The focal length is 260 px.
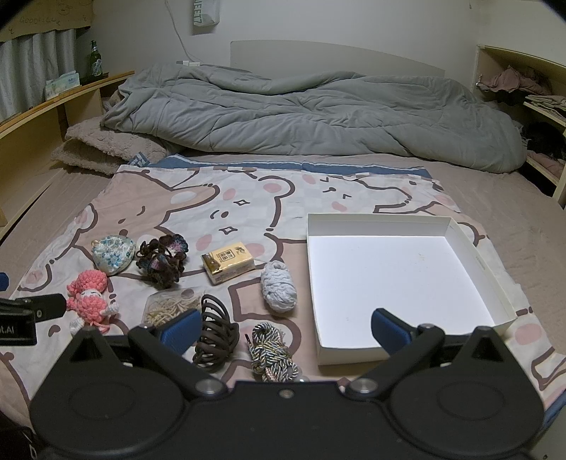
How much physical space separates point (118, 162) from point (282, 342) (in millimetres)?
792

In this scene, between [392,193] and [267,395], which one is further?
[392,193]

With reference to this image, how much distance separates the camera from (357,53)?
1051mm

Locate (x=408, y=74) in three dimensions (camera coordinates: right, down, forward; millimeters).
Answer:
(649, -932, 1096)

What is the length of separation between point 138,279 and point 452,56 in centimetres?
176.0

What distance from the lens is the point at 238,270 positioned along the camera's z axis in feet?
1.353

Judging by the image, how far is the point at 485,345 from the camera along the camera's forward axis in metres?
0.067

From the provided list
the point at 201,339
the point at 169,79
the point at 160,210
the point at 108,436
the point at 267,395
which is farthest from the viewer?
the point at 169,79

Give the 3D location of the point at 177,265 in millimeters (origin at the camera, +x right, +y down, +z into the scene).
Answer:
(-181, 33, 398)

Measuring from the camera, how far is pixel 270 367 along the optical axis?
27.5 centimetres

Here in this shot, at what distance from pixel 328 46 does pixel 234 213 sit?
1093 millimetres

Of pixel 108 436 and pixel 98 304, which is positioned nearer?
pixel 108 436

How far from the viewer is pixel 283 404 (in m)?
0.050

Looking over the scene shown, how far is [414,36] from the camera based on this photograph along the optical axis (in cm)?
95.2

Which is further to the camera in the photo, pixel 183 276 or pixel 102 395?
pixel 183 276

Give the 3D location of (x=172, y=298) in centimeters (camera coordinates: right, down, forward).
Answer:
(-16.5, 7.6, 34.3)

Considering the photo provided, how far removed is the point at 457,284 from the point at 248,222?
0.425m

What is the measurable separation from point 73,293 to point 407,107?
51.26 inches

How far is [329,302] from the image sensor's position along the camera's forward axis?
38.3cm

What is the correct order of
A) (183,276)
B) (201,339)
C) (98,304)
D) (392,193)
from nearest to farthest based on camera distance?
(201,339) < (98,304) < (183,276) < (392,193)

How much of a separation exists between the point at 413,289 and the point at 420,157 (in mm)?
696

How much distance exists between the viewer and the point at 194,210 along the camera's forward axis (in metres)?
0.561

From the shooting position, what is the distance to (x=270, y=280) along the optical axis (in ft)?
1.208
